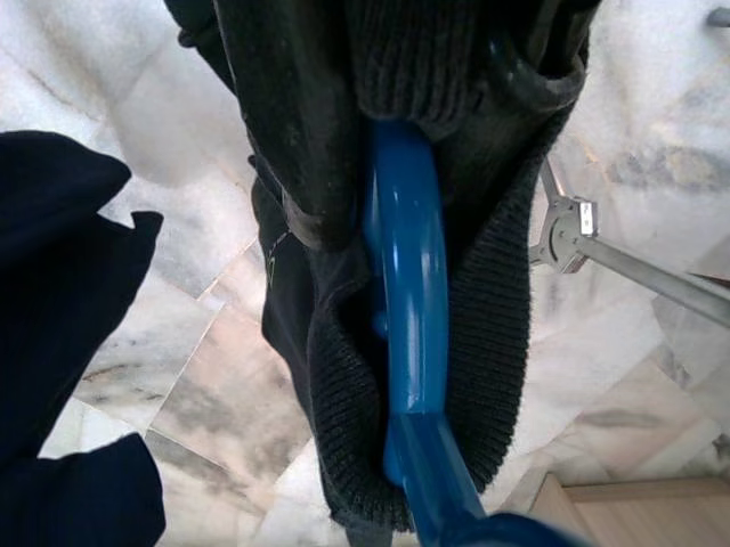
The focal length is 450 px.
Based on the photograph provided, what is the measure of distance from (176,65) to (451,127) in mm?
683

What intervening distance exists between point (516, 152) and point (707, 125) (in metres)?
0.943

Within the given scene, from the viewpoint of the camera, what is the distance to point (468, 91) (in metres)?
0.064

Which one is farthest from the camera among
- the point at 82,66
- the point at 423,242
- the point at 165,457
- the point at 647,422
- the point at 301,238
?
the point at 647,422

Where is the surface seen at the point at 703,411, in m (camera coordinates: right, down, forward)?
(0.847, 0.330, 1.140)

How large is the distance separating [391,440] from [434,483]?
11 mm

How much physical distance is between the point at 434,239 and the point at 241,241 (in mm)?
720

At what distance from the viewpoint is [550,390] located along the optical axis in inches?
39.91

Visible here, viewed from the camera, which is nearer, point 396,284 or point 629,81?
point 396,284

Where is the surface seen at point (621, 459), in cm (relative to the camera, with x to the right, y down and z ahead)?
(65.6, 46.2, 116.8)

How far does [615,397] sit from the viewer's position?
1.059 m

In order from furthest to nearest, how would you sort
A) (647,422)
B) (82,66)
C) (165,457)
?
(647,422) → (165,457) → (82,66)

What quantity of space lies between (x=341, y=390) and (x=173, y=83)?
678mm

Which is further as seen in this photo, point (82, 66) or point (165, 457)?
point (165, 457)

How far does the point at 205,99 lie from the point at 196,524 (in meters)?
0.925

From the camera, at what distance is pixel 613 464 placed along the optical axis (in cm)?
117.1

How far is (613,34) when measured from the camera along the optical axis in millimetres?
691

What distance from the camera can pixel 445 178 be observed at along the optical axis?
7.6 centimetres

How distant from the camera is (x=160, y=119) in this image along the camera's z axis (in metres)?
0.650

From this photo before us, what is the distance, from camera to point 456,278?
0.083 m

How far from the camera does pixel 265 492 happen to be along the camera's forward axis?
1031mm

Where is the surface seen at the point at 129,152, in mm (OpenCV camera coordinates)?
(-345, -188, 656)

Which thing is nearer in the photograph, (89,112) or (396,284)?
(396,284)
